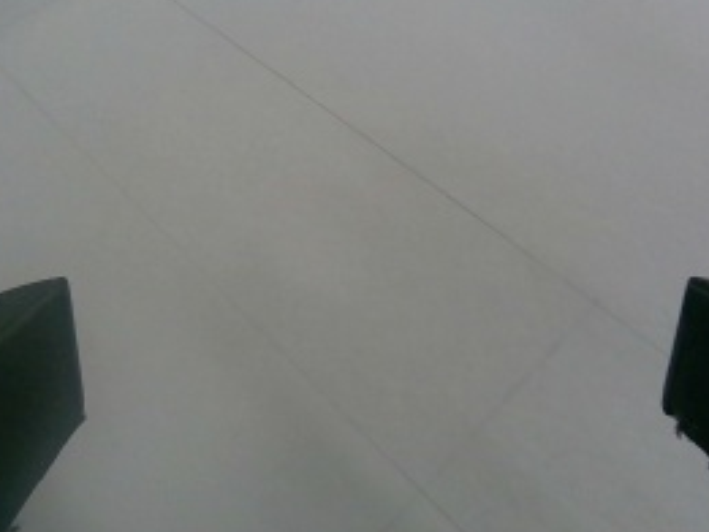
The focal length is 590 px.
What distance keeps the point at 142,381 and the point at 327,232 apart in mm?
87

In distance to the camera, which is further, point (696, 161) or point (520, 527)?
point (696, 161)

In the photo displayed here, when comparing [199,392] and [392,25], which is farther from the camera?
[392,25]

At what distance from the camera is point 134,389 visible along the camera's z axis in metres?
0.195

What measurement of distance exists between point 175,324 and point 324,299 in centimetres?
5.4

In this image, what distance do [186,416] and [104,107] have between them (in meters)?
0.155

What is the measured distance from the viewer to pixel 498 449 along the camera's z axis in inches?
7.33

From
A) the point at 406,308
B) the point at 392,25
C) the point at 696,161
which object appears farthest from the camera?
the point at 392,25

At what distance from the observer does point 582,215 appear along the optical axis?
23.3 cm

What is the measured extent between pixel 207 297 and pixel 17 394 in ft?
0.474

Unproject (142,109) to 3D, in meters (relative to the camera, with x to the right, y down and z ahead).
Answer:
(-0.097, -0.071, 0.262)

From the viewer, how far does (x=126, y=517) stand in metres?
0.174

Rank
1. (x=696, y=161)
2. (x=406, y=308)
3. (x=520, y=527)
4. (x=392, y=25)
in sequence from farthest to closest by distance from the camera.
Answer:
1. (x=392, y=25)
2. (x=696, y=161)
3. (x=406, y=308)
4. (x=520, y=527)

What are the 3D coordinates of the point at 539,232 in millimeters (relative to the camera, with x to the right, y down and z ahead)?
(70, -13, 229)

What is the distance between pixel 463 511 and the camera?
17.7 centimetres

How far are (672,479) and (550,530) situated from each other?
0.136ft

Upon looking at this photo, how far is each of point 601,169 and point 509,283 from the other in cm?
6.9

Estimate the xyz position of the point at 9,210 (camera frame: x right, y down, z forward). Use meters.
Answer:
(-0.142, -0.023, 0.233)

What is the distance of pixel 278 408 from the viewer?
0.192 meters

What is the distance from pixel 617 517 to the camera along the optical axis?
0.580ft

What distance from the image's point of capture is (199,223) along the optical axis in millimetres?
230

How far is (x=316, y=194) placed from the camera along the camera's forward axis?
0.238m

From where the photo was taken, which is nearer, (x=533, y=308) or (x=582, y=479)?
(x=582, y=479)
